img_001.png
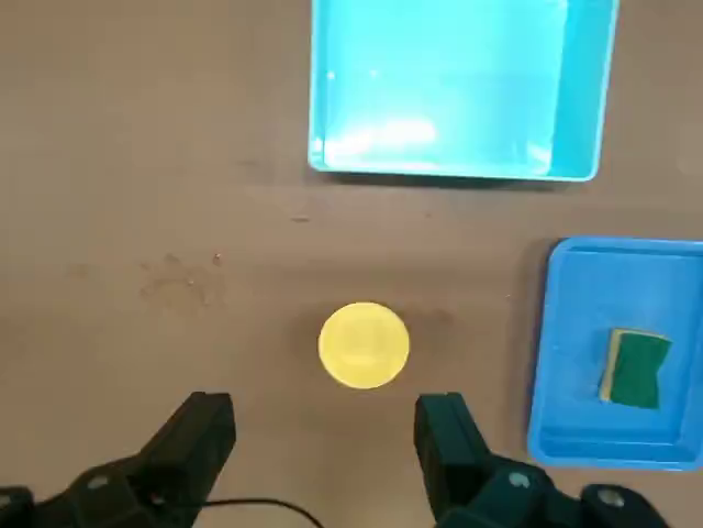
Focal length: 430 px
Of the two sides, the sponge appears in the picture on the right.
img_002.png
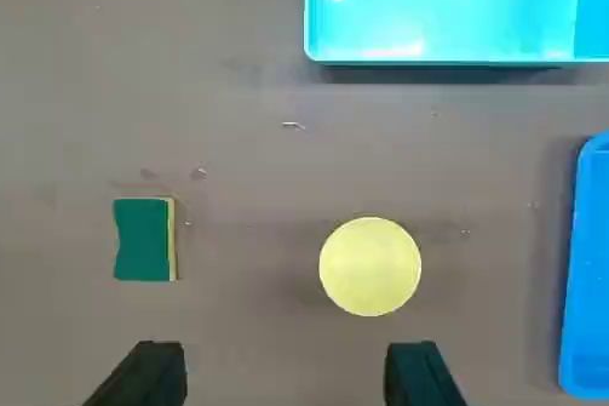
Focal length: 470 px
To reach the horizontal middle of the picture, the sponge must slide right.
